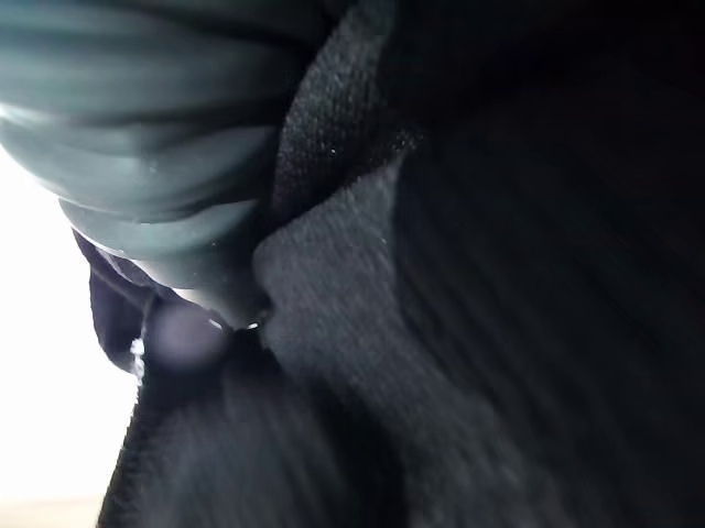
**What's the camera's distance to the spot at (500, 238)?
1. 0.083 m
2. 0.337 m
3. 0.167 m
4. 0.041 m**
4. 0.041 m

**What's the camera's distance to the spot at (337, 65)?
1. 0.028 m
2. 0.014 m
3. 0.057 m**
3. 0.057 m

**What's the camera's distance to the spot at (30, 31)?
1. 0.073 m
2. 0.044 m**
2. 0.044 m

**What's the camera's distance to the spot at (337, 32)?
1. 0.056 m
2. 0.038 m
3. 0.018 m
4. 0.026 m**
1. 0.056 m

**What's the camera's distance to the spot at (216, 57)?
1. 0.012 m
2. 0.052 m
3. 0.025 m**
2. 0.052 m

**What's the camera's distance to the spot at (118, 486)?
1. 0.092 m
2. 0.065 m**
2. 0.065 m

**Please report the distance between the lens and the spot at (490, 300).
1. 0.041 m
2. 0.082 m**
1. 0.041 m

